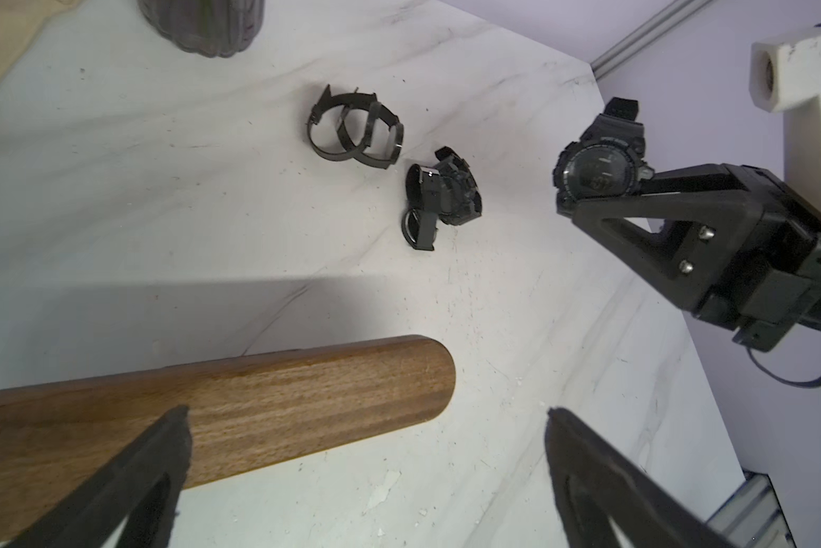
If the image is given a quarter turn clockwise, would the bulky watch @ (444, 196) end up below or above the black digital watch @ (597, 169)?
above
Would the black digital watch @ (597, 169) have to move rightward in the picture to reach its centre?
no
